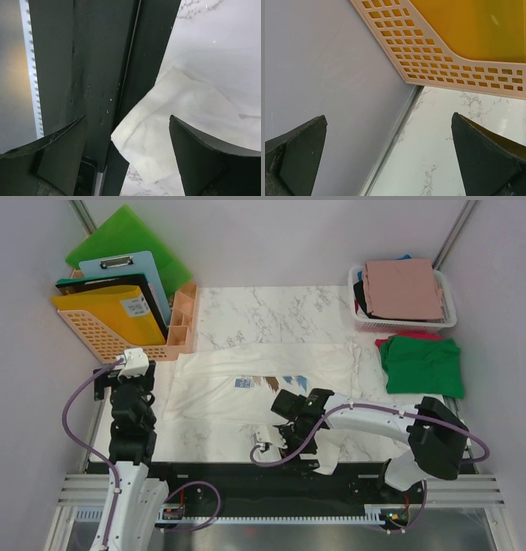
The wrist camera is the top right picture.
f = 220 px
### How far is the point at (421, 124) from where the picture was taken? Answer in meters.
0.430 meters

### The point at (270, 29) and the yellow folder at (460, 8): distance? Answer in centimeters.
24.1 centimeters

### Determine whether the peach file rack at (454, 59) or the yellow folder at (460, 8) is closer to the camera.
the yellow folder

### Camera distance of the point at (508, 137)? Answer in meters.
0.348 meters

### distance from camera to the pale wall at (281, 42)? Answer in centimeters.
28.1 centimeters

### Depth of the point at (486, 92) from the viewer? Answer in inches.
15.8 inches

